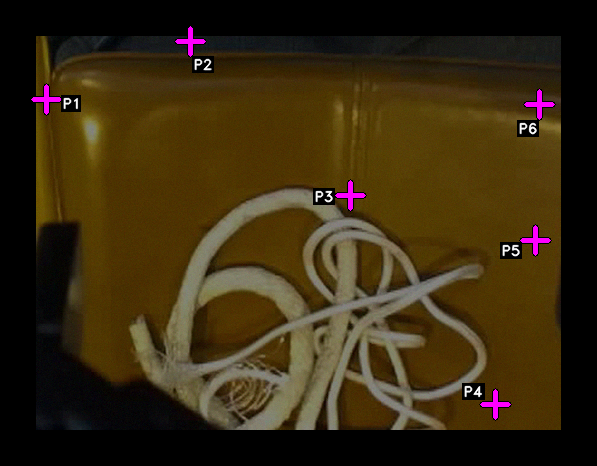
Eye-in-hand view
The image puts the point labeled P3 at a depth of 64.4 centimetres.
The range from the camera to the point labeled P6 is 60.5 centimetres.
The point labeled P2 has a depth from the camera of 128.7 centimetres.
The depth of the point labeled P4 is 69.3 centimetres.
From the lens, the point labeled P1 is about 62.8 centimetres away.
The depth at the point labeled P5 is 64.2 centimetres.
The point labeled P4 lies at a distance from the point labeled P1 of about 40.0 centimetres.
